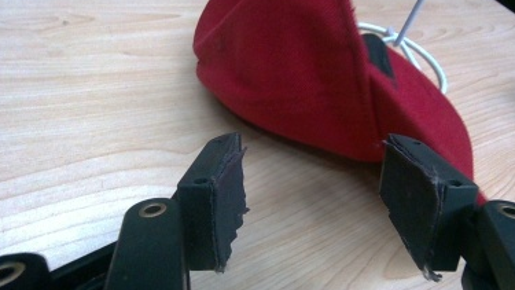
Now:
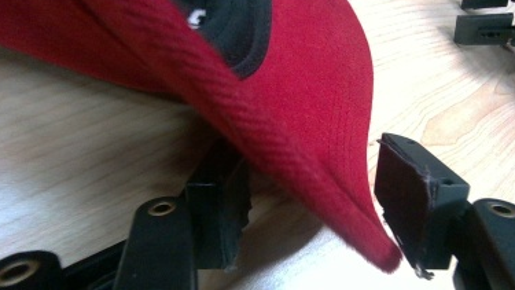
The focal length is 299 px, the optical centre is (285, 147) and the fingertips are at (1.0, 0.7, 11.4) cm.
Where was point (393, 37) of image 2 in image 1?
[483, 119]
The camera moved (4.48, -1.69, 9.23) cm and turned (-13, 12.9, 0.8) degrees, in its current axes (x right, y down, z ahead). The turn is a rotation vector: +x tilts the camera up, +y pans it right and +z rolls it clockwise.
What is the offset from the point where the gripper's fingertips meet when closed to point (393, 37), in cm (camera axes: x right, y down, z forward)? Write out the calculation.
Same point in image 1: (483, 119)
Lens distortion: small
With the camera's turn undone = (483, 119) rotated by (13, -12.9, -0.8) degrees = (403, 53)
Shift in y = 53 - 37 = 16 px
Pixels from centre = 53 - 147 = -94 px
Depth = (focal length * move down - pixels from centre * move ahead) / shift = (299 * (-1.69) - (-94) * 9.23) / 16 = (-505.31 - (-867.62)) / 16 = 362.31 / 16 = 22.6 cm
Right of the camera = (x - centre x) * depth / focal length = (393 - 285) * 22.6 / 299 = 8.2 cm
Down from the camera = (y - centre y) * depth / focal length = (37 - 147) * 22.6 / 299 = -8.3 cm
From the fingertips = (right, down, depth) - fingertips = (8.2, -8.3, 22.6) - (1.0, 0.7, 11.4) = (7.2, -9.0, 11.2) cm
Would the fingertips close on that exact spot? no
